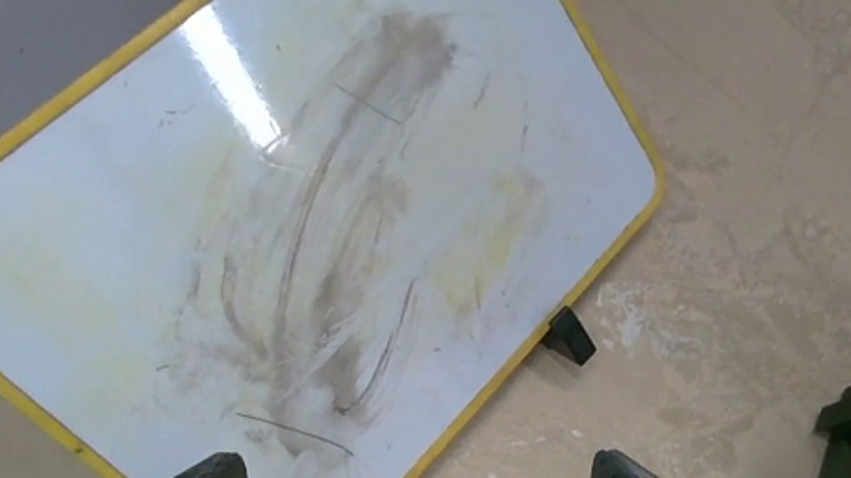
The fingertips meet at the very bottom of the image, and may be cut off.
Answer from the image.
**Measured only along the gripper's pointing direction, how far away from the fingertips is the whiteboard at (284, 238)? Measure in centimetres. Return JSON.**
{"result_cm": 15.0}

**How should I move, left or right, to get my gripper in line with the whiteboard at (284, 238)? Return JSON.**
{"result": "left"}

